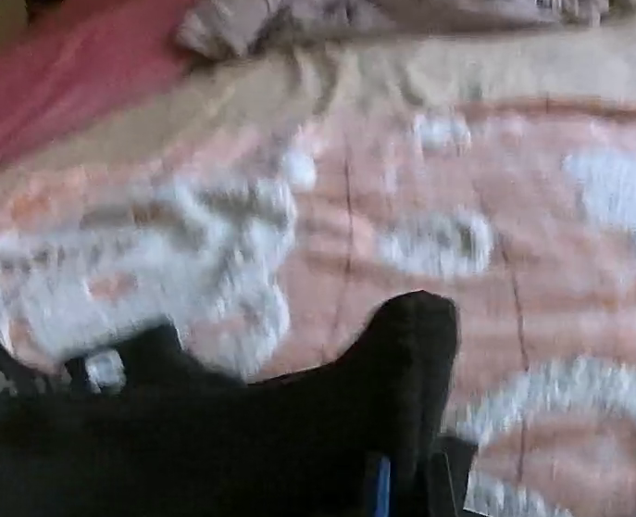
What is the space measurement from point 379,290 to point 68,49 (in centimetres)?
81.9

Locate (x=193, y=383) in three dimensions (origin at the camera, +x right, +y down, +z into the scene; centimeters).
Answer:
(-5.1, 4.9, 22.4)

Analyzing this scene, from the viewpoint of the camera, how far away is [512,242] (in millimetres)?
282

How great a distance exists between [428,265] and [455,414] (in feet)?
0.329

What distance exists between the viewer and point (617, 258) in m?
0.251

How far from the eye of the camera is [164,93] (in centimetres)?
80.2

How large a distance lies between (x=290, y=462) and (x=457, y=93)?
0.451m

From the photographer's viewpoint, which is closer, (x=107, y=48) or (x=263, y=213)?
(x=263, y=213)

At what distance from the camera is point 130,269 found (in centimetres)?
34.2

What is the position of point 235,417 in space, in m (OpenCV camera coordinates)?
(-0.028, 0.052, 0.184)

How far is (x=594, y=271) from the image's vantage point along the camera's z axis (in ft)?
0.809

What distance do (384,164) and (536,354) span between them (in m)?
0.219

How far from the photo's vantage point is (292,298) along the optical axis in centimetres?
28.1

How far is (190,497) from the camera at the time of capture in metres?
0.165

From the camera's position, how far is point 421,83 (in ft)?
1.836

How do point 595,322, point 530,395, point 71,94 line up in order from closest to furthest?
1. point 530,395
2. point 595,322
3. point 71,94

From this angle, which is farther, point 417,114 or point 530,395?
point 417,114

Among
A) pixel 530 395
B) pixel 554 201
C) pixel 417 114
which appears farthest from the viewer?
pixel 417 114

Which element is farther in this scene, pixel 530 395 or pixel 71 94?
pixel 71 94

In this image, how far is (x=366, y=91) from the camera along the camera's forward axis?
564 mm

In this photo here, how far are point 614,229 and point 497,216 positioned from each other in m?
0.066

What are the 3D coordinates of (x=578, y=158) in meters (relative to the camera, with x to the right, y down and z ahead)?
(0.172, -0.071, 0.351)

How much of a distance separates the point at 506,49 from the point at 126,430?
60.3cm
